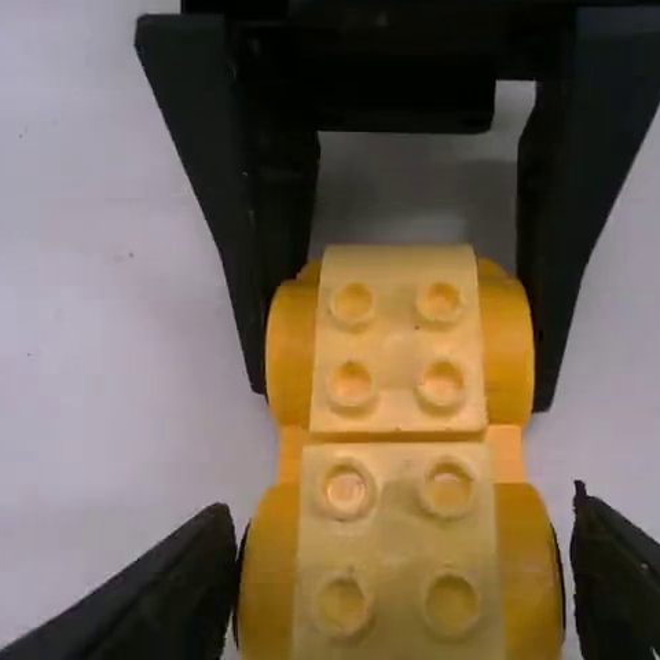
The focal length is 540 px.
The camera sees the pale yellow block at 398,571 at a depth of 0.08 metres.
